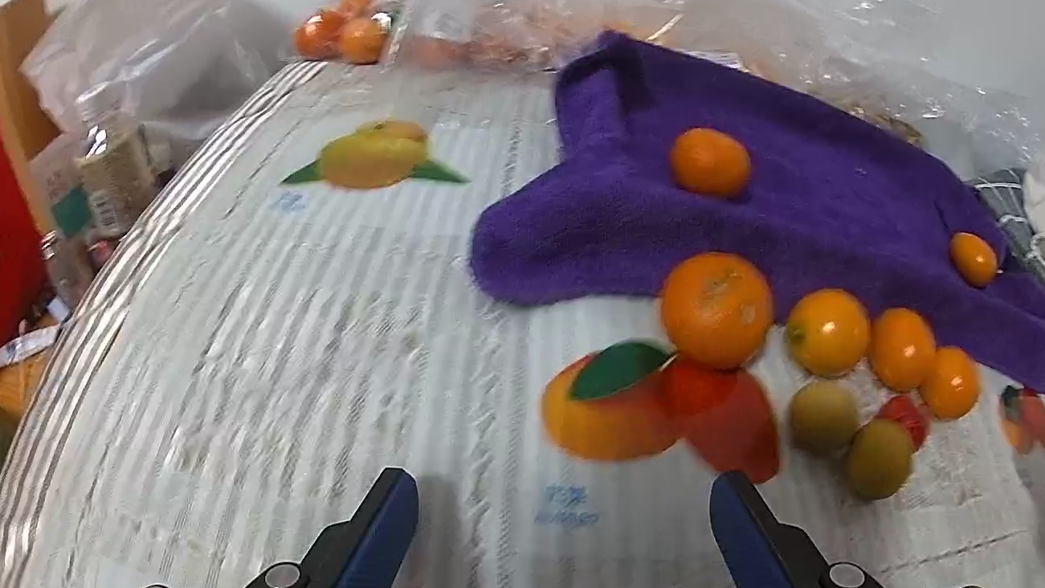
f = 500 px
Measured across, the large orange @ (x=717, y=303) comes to 3.8 centimetres.
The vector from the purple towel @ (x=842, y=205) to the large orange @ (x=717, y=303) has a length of 19.0 centimetres.
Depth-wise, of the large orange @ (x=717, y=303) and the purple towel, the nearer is the large orange.
